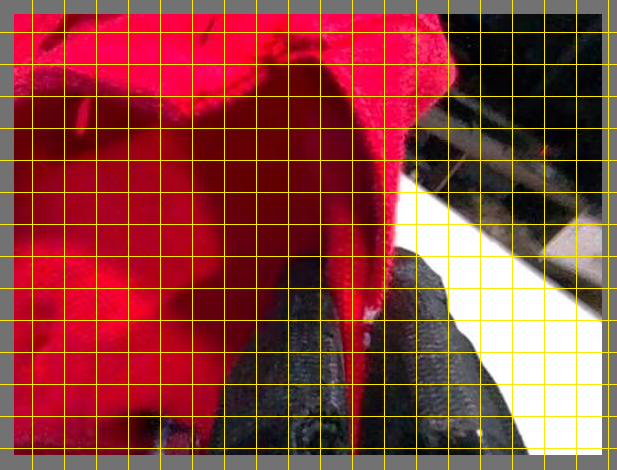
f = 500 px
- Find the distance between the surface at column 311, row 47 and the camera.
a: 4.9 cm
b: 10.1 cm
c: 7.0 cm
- c
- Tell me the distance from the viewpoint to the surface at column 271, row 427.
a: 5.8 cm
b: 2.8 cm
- a
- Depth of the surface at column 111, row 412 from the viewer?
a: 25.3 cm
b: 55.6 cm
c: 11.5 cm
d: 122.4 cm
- c
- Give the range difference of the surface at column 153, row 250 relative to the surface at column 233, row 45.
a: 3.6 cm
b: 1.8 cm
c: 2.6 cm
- a
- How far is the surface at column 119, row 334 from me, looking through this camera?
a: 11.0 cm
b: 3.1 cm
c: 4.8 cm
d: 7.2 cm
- a
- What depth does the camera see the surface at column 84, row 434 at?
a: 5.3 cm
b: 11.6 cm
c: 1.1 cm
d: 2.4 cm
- b
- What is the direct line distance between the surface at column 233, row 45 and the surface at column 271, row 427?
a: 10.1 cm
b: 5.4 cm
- b
